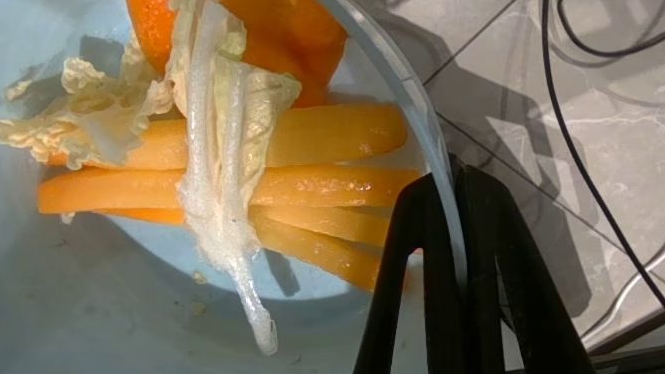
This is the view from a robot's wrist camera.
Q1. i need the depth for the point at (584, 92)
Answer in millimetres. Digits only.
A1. 664

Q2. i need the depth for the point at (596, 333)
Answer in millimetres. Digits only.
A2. 938

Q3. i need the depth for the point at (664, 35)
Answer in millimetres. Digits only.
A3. 614

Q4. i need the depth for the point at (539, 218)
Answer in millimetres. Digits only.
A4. 776

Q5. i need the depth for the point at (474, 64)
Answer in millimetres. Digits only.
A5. 653

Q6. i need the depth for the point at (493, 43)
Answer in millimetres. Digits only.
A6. 636

